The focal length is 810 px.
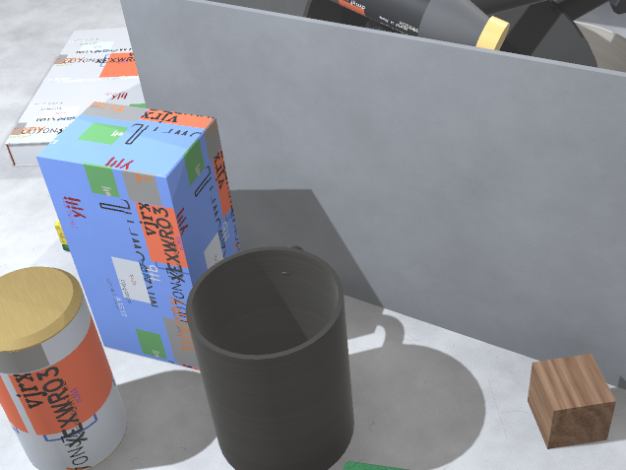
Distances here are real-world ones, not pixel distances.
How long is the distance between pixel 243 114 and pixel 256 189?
2.50 inches

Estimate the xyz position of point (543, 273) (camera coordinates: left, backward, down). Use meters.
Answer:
(-0.142, -0.499, 0.024)

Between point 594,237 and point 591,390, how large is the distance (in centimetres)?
9.1

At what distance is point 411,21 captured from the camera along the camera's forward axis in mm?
576

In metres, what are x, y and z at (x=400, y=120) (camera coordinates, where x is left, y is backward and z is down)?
(-0.052, -0.484, -0.068)

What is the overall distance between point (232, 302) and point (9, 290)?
0.130m

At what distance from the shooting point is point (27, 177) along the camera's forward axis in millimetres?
767

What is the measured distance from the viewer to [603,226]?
1.497 ft

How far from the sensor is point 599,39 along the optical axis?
0.773 m

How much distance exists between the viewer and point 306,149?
538 mm

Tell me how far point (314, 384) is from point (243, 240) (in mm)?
212

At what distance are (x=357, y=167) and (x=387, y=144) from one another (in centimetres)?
3.2

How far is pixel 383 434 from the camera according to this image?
51.3cm

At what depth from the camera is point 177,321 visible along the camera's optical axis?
0.538m

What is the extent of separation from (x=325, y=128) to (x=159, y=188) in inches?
4.66

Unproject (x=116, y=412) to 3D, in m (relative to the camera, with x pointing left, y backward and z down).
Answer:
(0.123, -0.510, 0.111)

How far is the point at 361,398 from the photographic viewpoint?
1.758 feet

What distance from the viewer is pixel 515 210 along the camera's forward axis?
0.481m
